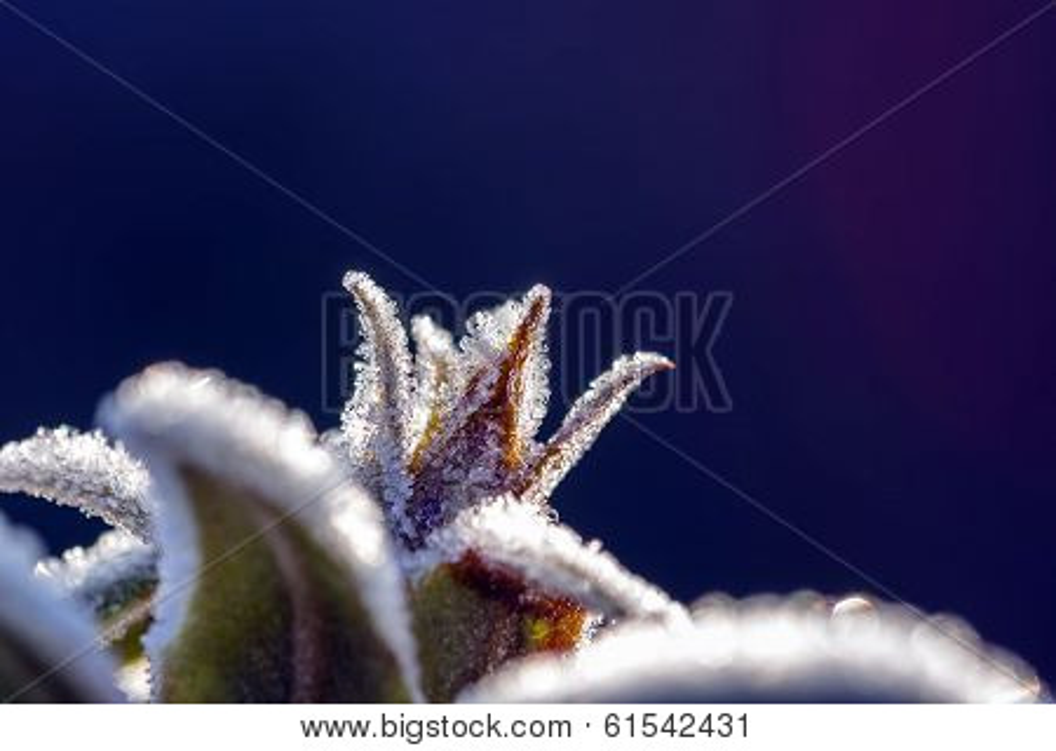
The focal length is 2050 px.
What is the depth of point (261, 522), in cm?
7.0
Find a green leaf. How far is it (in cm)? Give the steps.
Location: (261, 552)
Edges: (160, 367), (341, 700)
Apparent size = √((341 - 160)² + (700 - 367)²) = 379 px
Physical size ≈ 1.3 cm
Depth = focal length × physical size / apparent size = 2050 × 1.3 / 379 = 7.0 cm
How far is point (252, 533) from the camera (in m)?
0.07
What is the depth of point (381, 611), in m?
0.07
